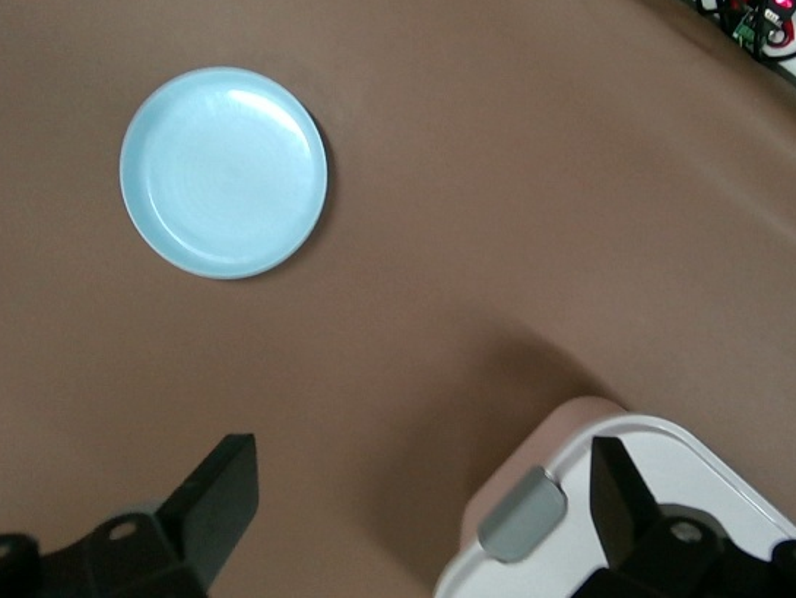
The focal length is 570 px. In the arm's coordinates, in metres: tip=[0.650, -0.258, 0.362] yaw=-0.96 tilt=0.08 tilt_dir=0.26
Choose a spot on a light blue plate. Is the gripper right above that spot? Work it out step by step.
Light blue plate: pixel (222, 158)
Where the gripper would land: (438, 314)
Error right in the image ≈ -0.193 m
Error up in the image ≈ 0.148 m
Image right, in the arm's axes = (cos(yaw), sin(yaw)) = (cos(-0.96), sin(-0.96)) = (0.574, -0.819)
Image up, in the arm's axes = (-sin(yaw), cos(yaw)) = (0.819, 0.574)
Move = error right × image right + error up × image up = -0.193 × (0.574, -0.819) + 0.148 × (0.819, 0.574) = (0.010, 0.243) m
New position = tip + move = (0.650, -0.258) + (0.010, 0.243) = (0.660, -0.015) m
Length of the move = √(0.010² + 0.243²) = 0.243 m
Lined up (within 0.02 m)? 0.243 ≥ 0.02, so no
